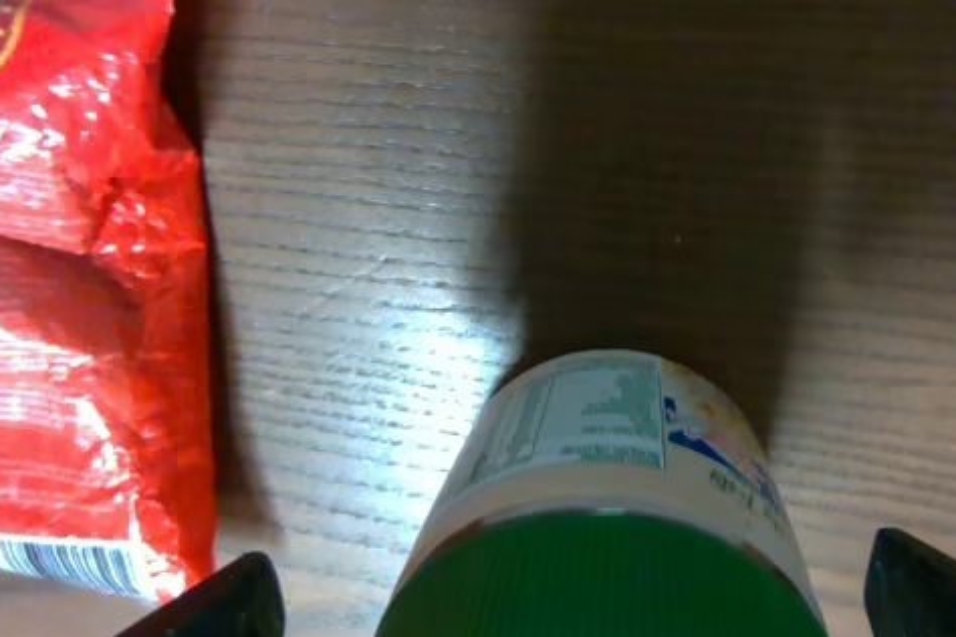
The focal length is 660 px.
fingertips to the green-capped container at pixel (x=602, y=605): 29 millimetres.
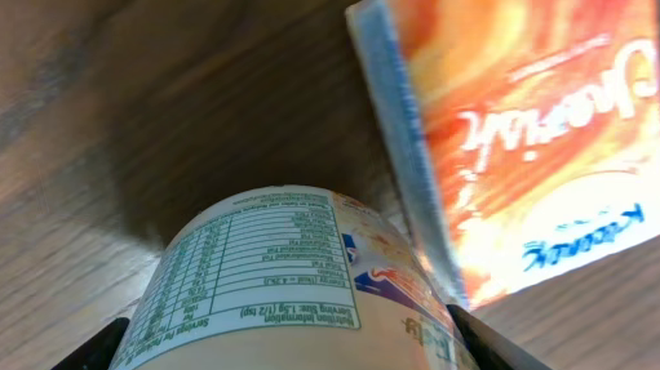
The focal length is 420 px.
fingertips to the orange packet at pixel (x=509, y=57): 87 millimetres.
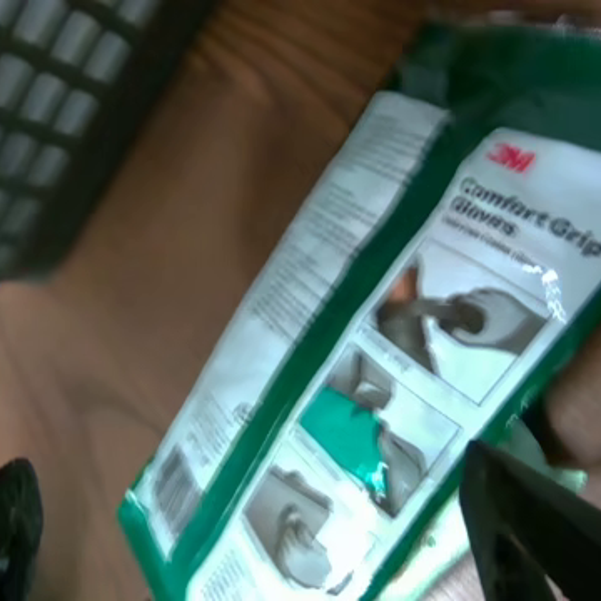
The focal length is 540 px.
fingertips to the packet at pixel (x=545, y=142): 158 millimetres.
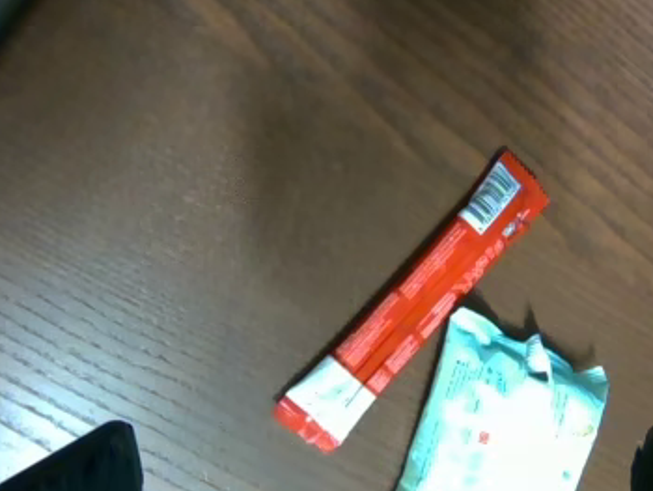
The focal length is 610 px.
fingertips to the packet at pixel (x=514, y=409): 174 millimetres.
